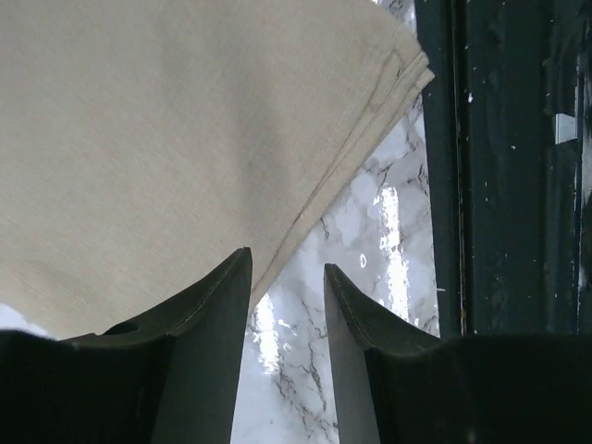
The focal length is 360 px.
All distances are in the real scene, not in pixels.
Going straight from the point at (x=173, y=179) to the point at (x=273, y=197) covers 57 millimeters.
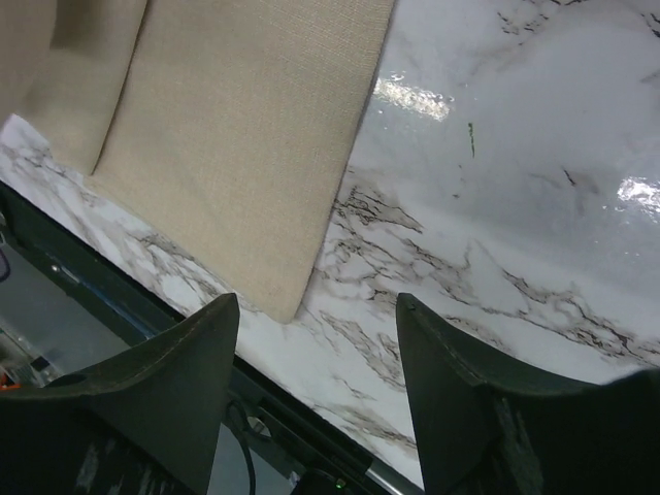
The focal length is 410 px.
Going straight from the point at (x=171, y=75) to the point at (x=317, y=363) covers 208 millimeters.
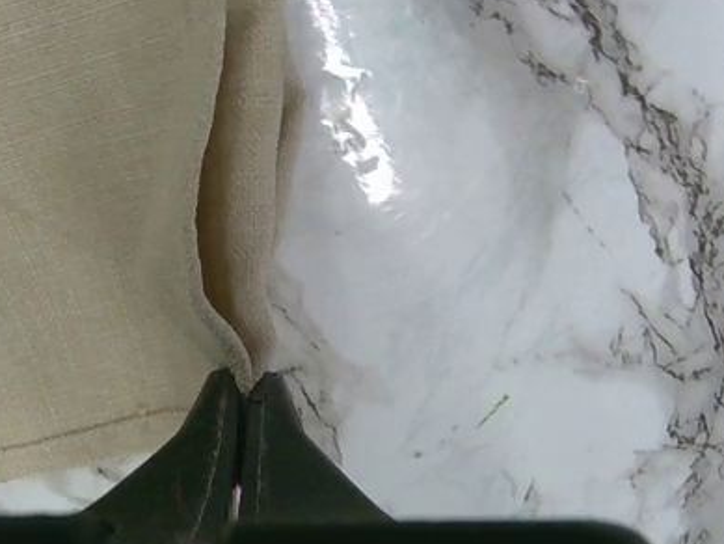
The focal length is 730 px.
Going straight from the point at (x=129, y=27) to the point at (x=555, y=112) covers 99 millimeters.
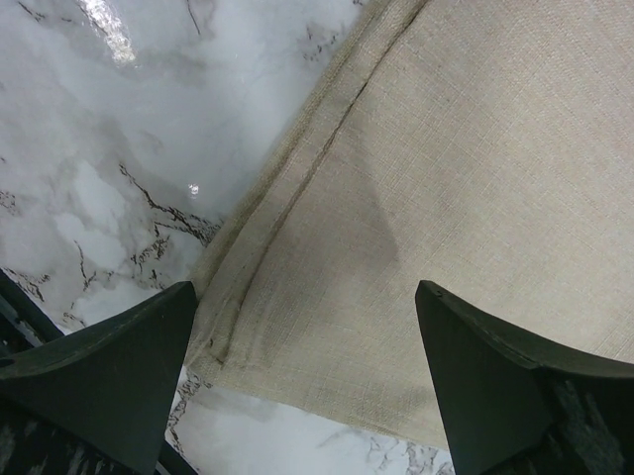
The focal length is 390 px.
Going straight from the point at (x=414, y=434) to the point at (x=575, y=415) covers 182 millimeters.
